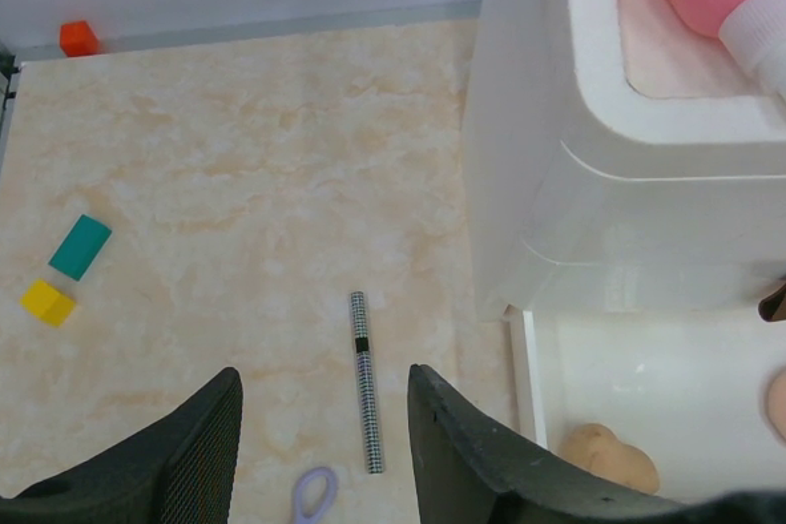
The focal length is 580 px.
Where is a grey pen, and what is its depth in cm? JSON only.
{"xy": [363, 367], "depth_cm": 41.2}
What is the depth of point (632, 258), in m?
0.256
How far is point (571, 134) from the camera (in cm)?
19.1
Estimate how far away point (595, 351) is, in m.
0.388
